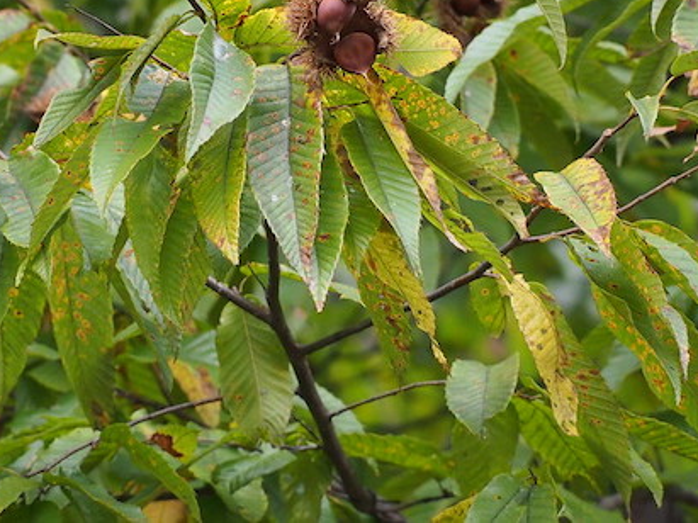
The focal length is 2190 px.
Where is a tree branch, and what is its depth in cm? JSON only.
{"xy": [131, 425], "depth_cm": 138.8}
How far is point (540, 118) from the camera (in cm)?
161.8
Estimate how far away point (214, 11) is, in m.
1.184
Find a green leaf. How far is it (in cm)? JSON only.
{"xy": [287, 165], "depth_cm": 112.3}
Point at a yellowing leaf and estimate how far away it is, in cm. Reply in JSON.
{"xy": [546, 350], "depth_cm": 120.7}
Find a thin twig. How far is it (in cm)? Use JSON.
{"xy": [481, 267], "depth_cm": 125.3}
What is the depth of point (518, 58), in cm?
152.4
